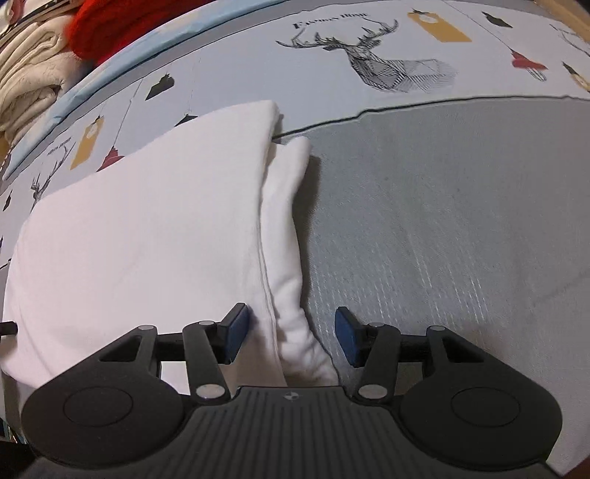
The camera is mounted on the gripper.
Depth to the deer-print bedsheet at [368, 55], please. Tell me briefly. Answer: 26.1 centimetres, roughly.
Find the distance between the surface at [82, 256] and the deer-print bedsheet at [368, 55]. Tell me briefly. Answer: Approximately 39.7 centimetres.
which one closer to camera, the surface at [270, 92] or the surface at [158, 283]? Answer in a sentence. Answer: The surface at [158, 283] is the nearer one.
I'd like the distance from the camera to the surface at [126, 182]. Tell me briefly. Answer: Somewhere near 25.2 centimetres.
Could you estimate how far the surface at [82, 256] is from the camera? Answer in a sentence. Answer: It's 23.6 centimetres away.
